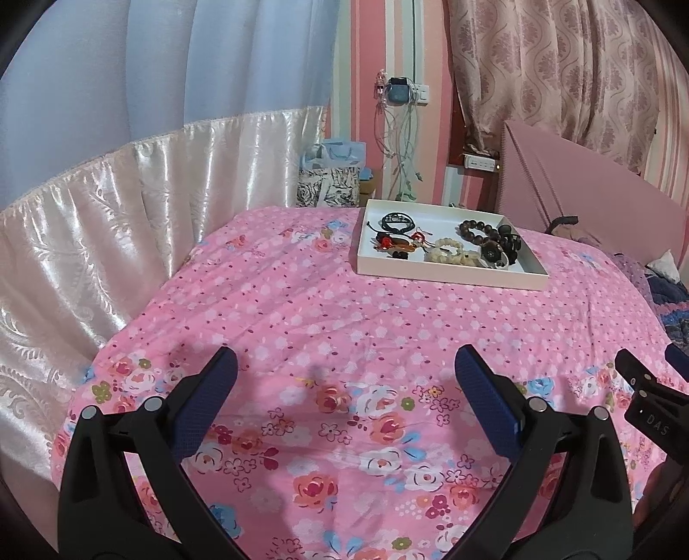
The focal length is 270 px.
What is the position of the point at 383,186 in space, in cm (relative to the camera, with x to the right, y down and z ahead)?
(17.9, -41.1, 118.9)

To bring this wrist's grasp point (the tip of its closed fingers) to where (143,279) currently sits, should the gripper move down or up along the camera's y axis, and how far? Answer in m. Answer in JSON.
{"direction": "up", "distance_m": 0.028}

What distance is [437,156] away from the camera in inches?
41.67

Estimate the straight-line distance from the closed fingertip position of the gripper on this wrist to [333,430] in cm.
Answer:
13.3

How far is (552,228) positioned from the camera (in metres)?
0.939

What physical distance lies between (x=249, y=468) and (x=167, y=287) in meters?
0.317

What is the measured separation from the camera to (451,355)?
0.279 meters

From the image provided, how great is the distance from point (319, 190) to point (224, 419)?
69.9 centimetres

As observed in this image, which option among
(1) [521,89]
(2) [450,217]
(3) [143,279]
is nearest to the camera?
(3) [143,279]

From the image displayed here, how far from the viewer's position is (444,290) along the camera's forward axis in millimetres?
375

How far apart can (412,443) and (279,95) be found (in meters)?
0.718

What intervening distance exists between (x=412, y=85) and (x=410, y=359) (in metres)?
1.089

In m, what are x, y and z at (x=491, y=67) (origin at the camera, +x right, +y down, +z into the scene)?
(0.620, -0.870, 0.732)

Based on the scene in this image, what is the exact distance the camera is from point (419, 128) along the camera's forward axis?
1.000m

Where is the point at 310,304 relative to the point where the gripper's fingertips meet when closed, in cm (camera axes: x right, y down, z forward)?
(-4.4, 0.4, 21.6)

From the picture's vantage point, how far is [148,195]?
314mm

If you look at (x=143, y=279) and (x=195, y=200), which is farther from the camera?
(x=195, y=200)

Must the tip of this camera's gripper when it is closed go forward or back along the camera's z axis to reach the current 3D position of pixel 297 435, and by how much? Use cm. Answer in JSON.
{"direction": "forward", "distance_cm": 7.5}

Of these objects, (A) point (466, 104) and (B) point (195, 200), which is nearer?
(B) point (195, 200)

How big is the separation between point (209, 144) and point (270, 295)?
1.101 ft

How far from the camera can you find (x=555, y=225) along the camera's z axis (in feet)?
3.063

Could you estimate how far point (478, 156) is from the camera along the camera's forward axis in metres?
0.990

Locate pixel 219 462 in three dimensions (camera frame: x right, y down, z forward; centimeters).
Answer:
(-11.2, 16.7, 17.5)

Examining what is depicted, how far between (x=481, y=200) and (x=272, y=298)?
116.1 centimetres

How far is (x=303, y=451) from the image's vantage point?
19.3 centimetres

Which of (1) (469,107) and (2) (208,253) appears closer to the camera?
(2) (208,253)

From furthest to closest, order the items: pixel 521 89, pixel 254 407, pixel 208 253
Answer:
pixel 521 89, pixel 208 253, pixel 254 407
